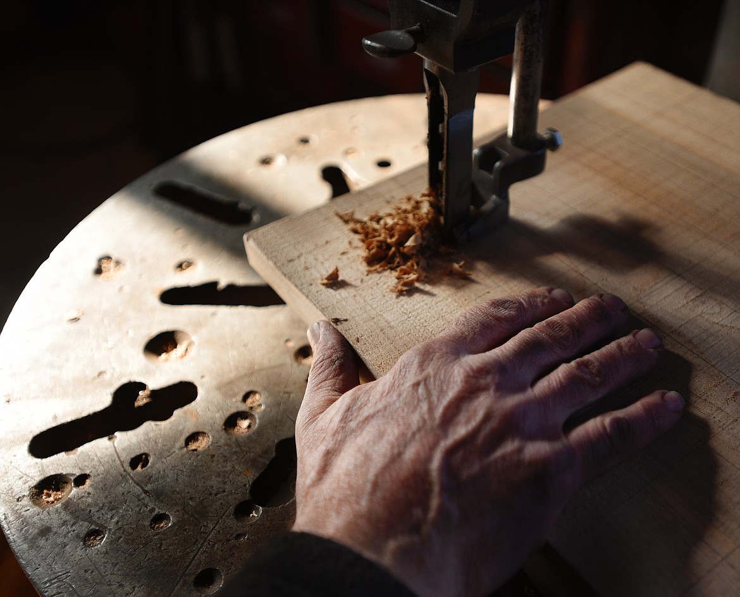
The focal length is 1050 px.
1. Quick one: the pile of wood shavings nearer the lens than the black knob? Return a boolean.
false
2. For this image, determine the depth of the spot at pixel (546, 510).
518 millimeters
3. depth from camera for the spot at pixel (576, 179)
721 millimeters
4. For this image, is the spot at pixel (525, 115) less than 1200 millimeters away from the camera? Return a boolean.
true
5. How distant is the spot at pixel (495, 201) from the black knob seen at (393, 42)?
145 millimeters
